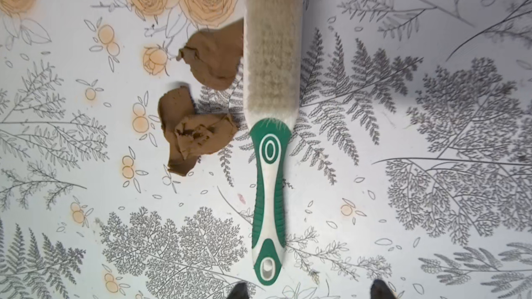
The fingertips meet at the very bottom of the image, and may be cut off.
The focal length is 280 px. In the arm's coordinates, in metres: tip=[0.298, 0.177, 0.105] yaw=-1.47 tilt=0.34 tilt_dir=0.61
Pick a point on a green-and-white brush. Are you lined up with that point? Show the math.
Green-and-white brush: at (271, 91)
Spot straight below the gripper: (332, 191)
Error right in the picture ≈ -0.036 m
Error up in the picture ≈ 0.062 m
Picture right, in the arm's axes = (cos(yaw), sin(yaw)) = (cos(-1.47), sin(-1.47)) = (0.101, -0.995)
Picture up, in the arm's axes = (-sin(yaw), cos(yaw)) = (0.995, 0.101)
Move = error right × picture right + error up × picture up = -0.036 × (0.101, -0.995) + 0.062 × (0.995, 0.101) = (0.058, 0.042) m
Goal = tip + move = (0.298, 0.177) + (0.058, 0.042) = (0.356, 0.219) m
Distance to move = √(0.058² + 0.042²) = 0.072 m
Lined up (within 0.02 m)? 0.072 ≥ 0.02, so no
